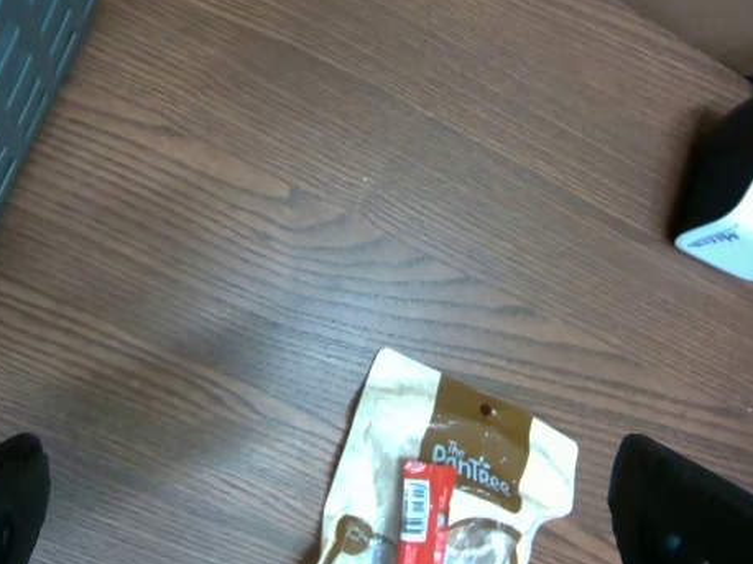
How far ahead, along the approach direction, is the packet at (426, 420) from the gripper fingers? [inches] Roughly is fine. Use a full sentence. The remaining forward travel before the fingers are even with the packet at (426, 420) is 7 in.
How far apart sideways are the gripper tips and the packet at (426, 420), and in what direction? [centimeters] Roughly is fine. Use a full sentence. The side-to-side move that centers the gripper on the packet at (426, 420) is 6 cm right.
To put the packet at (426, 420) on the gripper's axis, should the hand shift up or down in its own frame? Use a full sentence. To aim directly at the packet at (426, 420), the end effector must shift, in its own frame, down.
